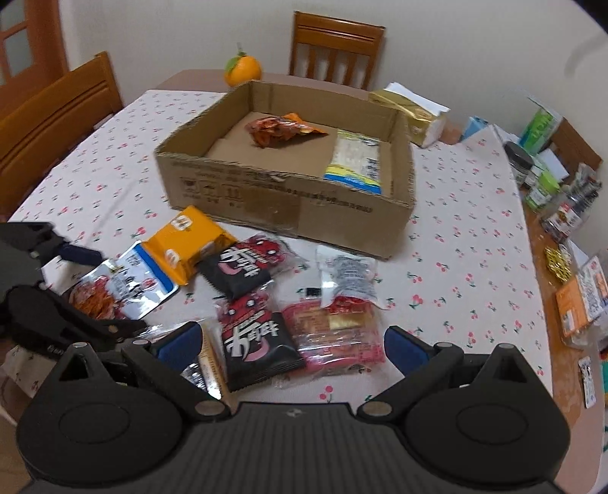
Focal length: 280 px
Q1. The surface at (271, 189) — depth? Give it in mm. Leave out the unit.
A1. 245

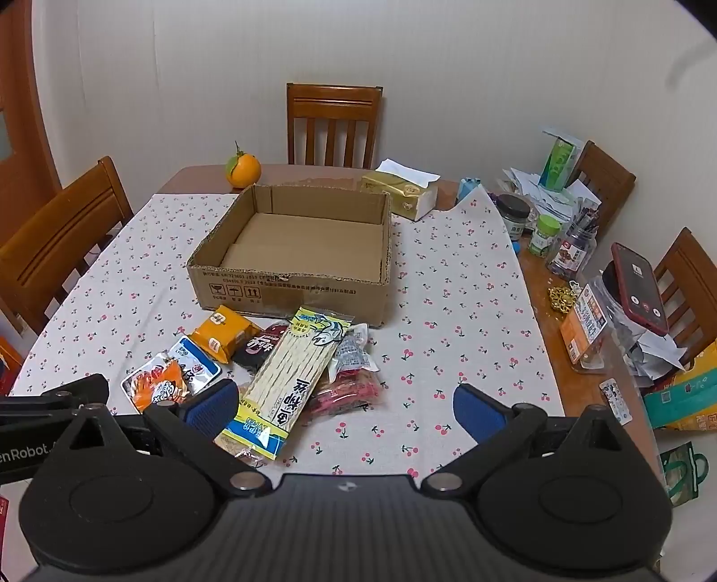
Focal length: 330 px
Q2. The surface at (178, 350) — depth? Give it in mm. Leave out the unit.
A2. 380

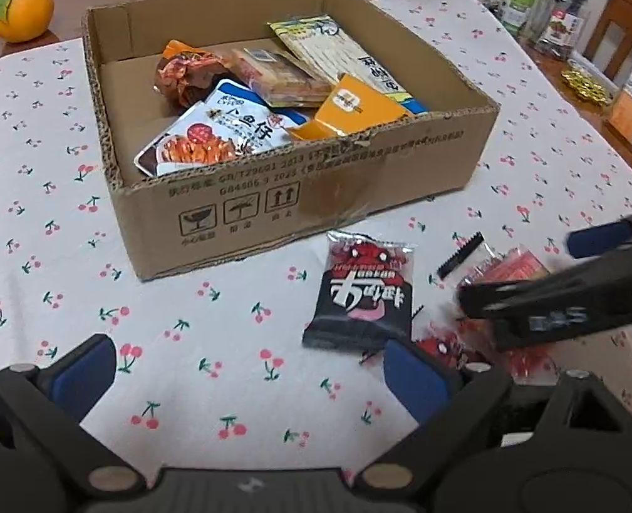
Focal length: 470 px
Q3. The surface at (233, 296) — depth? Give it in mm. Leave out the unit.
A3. 263

